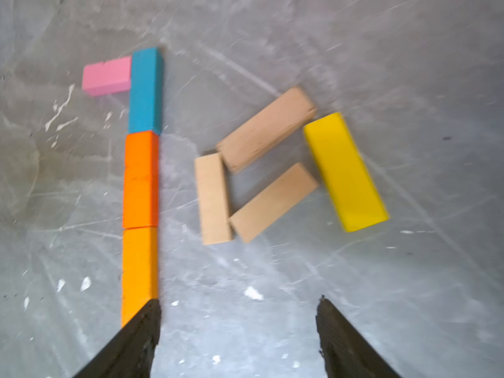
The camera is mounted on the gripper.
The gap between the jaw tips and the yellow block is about 5.3 inches.
